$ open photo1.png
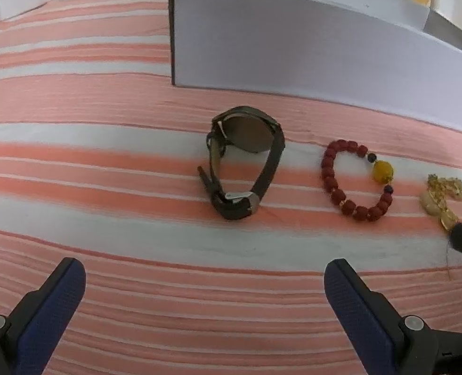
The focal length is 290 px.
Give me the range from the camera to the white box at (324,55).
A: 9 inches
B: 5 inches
A
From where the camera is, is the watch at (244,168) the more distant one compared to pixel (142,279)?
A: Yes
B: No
A
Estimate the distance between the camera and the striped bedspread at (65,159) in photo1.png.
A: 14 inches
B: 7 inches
B
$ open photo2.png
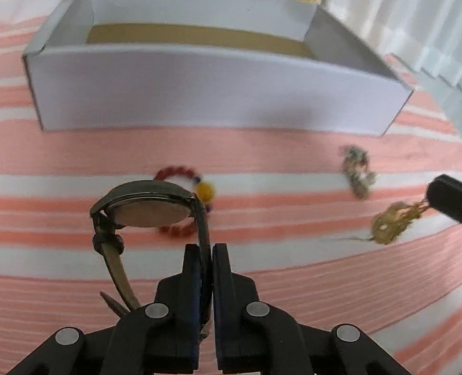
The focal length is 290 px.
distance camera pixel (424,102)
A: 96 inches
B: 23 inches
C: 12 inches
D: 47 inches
B
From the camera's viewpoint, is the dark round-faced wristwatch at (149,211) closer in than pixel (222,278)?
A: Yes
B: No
B
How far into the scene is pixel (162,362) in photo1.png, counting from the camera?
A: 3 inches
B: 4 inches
B
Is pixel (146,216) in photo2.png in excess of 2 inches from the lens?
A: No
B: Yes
B
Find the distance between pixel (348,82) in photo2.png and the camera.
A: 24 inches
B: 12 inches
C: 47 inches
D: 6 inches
B
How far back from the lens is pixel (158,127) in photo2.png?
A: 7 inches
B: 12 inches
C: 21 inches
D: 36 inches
B
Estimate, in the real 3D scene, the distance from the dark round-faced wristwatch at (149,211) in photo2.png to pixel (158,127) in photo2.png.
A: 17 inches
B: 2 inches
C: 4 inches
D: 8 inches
D
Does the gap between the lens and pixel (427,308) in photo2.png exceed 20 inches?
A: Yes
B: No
B
